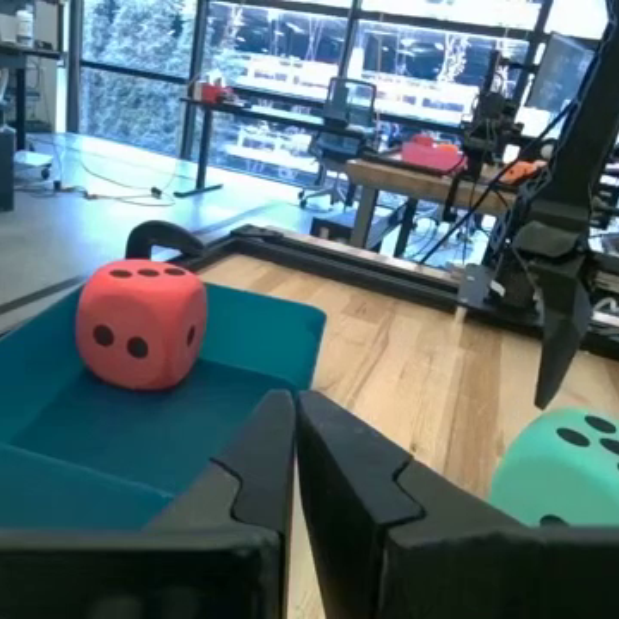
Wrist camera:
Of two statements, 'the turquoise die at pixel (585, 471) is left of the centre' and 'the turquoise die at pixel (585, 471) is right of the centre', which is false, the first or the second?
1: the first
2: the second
1

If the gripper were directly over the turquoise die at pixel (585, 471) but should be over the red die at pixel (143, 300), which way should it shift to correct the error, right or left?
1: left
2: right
1

